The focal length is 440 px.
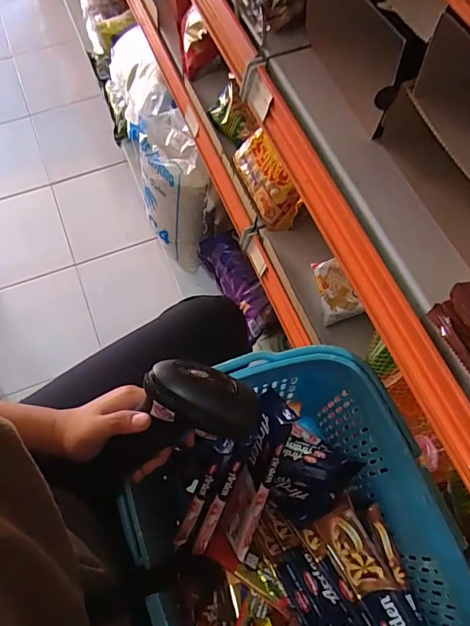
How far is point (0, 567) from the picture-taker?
7.97 inches

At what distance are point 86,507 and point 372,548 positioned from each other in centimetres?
32.1

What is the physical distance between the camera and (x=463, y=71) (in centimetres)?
31.6

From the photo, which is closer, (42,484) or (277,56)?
(42,484)

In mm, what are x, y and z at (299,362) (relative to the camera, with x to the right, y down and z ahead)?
(67, 54, 460)

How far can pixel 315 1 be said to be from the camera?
0.422 m

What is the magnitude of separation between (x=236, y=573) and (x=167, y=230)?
0.751 m

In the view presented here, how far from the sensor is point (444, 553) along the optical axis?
0.404 metres

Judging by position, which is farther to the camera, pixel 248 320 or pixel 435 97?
pixel 248 320

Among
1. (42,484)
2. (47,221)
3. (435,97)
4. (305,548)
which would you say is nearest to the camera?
(42,484)

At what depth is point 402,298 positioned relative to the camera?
0.341m

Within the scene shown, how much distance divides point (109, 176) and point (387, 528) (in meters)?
1.293

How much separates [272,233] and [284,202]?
48 mm

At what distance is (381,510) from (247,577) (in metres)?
0.169

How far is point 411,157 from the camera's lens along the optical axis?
381 millimetres

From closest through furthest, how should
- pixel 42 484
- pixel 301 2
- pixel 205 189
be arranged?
pixel 42 484 < pixel 301 2 < pixel 205 189

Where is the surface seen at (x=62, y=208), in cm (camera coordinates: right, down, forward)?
(-54.7, -32.1, 143.3)

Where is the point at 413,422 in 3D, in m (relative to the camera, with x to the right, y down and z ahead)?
(0.201, 0.126, 0.493)

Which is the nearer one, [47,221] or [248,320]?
[248,320]

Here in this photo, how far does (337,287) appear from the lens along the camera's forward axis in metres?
0.588

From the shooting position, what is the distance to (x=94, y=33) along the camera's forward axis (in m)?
1.307

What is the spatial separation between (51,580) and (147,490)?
0.338 metres

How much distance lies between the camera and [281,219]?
0.652 meters
